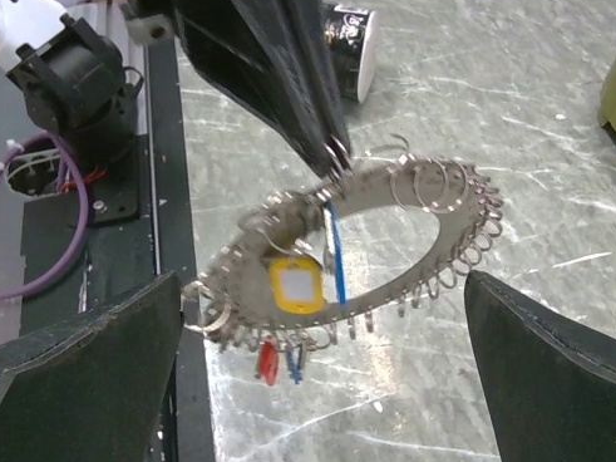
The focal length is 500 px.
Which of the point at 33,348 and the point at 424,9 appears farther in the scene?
the point at 424,9

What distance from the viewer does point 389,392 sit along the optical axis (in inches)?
15.93

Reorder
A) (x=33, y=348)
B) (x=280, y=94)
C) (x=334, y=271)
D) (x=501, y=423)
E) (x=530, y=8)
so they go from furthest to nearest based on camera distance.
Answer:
(x=530, y=8) → (x=334, y=271) → (x=280, y=94) → (x=501, y=423) → (x=33, y=348)

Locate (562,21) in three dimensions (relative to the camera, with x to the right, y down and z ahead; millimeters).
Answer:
(352, -289, 651)

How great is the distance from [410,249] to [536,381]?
38.6 cm

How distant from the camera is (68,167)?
1.732ft

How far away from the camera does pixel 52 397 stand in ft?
0.282

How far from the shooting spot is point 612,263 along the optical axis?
454 mm

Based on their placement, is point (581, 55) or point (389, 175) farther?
point (581, 55)

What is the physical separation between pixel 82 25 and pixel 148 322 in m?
0.406

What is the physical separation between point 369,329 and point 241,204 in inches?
7.87

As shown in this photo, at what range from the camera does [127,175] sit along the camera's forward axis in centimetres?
53.3

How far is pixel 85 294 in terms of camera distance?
464mm

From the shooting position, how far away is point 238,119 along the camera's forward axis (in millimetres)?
580

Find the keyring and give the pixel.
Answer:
[432, 216]

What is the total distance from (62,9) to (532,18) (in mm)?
580

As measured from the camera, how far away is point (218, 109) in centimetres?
59.0

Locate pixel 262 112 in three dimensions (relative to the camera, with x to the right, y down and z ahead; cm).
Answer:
(-1.7, -4.6, 19.1)
